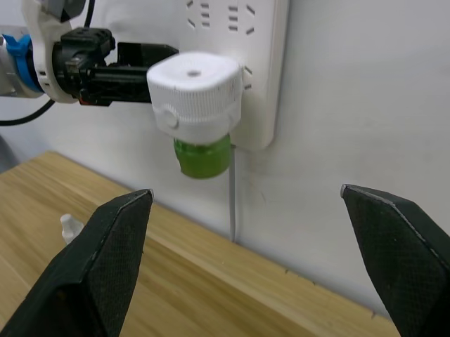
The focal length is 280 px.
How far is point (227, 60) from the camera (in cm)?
19.4
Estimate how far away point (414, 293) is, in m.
0.07
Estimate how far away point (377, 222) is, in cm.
8.0
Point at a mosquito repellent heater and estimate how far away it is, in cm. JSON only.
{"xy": [197, 95], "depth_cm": 16.2}
